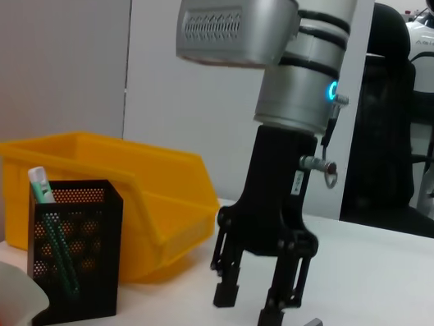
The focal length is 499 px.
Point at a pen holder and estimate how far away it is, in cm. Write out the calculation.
Location: (74, 250)
Edge pixels: (72, 321), (76, 181)
Span in the image = √((76 - 72)² + (321 - 181)²) = 140 px
True span ≈ 12.8 cm
Depth = focal length × true span / span in the image = 499 × 12.8 / 140 = 45.6 cm
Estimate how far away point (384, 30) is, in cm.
189.9
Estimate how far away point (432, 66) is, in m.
2.243
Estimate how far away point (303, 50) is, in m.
0.383
